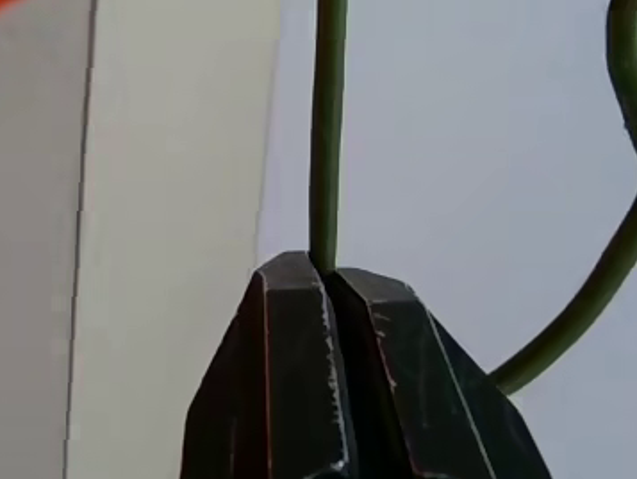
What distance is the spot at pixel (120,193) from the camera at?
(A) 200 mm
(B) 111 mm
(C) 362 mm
(C) 362 mm
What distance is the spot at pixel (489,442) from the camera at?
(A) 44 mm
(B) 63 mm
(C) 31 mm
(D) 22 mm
(B) 63 mm
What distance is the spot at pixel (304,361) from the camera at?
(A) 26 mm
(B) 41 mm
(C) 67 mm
(C) 67 mm
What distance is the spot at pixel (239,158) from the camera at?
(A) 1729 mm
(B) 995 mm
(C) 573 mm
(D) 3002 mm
(C) 573 mm
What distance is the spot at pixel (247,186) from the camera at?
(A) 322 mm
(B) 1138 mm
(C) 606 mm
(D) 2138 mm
(C) 606 mm
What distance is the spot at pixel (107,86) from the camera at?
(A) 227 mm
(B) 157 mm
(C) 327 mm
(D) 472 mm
(C) 327 mm
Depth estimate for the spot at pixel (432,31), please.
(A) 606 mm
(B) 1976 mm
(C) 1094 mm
(A) 606 mm
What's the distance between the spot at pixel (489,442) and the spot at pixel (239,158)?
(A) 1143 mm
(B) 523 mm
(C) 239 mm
(B) 523 mm
